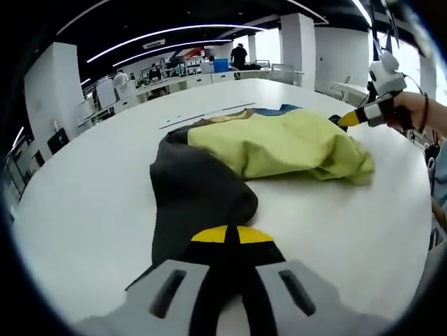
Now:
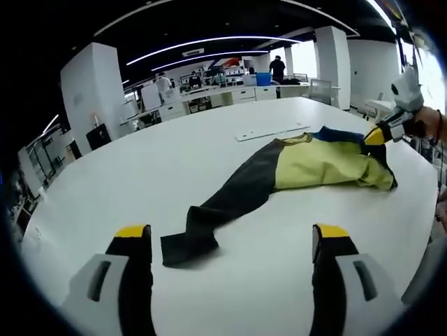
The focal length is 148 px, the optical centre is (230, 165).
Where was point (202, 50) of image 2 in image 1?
[163, 41]
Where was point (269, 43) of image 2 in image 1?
[233, 32]
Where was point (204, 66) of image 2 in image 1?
[165, 58]
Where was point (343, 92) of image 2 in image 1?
[308, 77]
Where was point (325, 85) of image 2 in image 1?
[287, 70]
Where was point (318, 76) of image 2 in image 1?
[281, 62]
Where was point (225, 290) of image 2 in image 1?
out of view
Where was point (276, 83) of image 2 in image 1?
[234, 69]
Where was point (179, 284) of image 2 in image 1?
out of view
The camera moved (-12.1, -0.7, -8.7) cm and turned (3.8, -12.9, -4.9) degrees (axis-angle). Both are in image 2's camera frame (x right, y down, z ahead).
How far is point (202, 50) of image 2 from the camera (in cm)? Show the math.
Match in image 1: (163, 41)
Lens distortion: too large to triangulate
Depth by eye ≈ 447.8 cm
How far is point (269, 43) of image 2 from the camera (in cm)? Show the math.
Match in image 1: (233, 32)
Lens distortion: too large to triangulate
Depth by eye ≈ 441.8 cm
